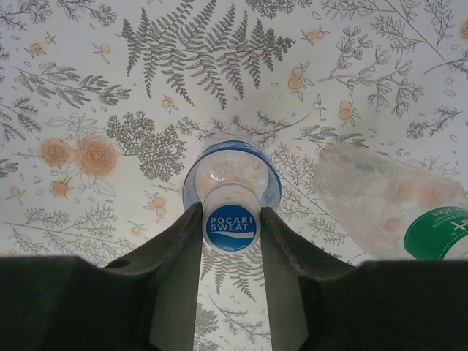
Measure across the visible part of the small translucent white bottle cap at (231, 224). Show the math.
Real size ≈ 3.4 cm
Edge pixels: (231, 183), (231, 253)
Size in the image = 253 − 183 = 70 px
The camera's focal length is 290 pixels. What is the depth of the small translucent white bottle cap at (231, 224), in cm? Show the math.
Distance from the camera = focal length × real size ÷ size in the image = 290 × 3.4 ÷ 70 = 14.1 cm
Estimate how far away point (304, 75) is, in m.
0.27
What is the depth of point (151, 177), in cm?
29.8
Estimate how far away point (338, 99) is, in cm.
27.8
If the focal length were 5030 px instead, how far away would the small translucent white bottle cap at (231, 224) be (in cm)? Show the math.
Distance from the camera = focal length × real size ÷ size in the image = 5030 × 3.4 ÷ 70 = 244.3 cm
